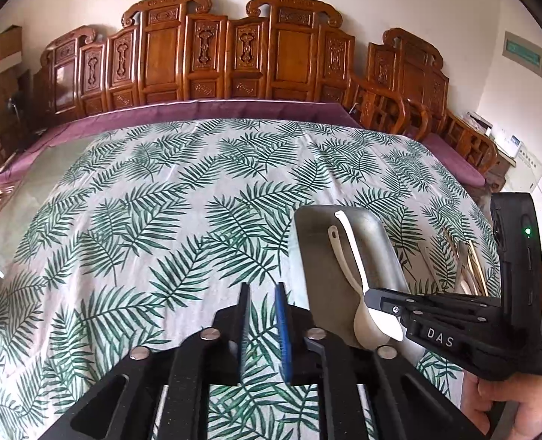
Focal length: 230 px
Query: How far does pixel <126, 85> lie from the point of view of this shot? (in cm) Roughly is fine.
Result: Pixel <126, 85> sits about 94 centimeters away.
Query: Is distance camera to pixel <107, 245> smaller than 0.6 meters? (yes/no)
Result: Yes.
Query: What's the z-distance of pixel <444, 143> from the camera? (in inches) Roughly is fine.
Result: About 44 inches.
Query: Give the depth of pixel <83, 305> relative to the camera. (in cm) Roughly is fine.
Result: Estimated at 20 centimeters.
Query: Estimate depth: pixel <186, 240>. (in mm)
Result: About 293 millimeters.
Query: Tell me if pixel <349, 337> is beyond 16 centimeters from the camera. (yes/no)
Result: Yes.
